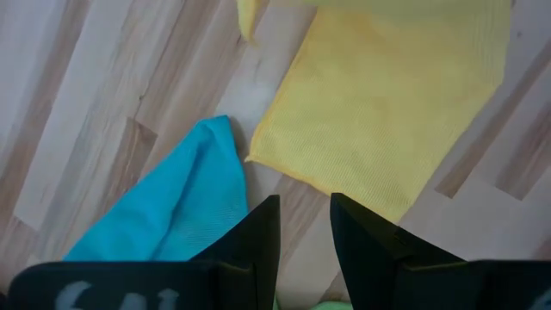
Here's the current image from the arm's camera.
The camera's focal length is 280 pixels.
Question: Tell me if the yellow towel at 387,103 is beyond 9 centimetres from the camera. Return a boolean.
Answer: True

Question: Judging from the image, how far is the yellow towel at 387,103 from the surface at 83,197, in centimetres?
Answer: ~33.1 centimetres.

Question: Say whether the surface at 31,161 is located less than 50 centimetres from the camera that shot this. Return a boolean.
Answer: True

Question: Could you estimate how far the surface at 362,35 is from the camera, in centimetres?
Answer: ~22.7 centimetres.

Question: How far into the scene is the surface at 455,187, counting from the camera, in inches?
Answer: ~9.0 inches.

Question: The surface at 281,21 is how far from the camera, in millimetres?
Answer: ~247 millimetres.

